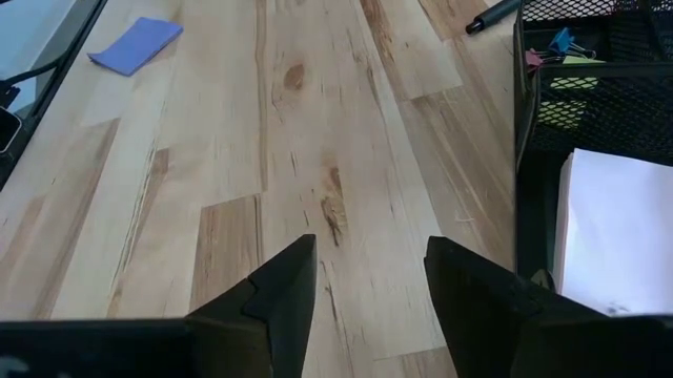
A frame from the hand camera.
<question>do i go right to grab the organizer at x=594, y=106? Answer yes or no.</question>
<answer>yes</answer>
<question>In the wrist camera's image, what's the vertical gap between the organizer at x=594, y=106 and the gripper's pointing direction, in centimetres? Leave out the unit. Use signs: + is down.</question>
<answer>-3.9</answer>
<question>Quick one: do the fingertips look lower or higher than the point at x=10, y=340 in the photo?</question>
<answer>higher</answer>
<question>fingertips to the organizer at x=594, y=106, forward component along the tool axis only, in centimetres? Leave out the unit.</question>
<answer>4.5</answer>
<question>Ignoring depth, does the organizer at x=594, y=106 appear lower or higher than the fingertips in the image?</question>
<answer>higher</answer>
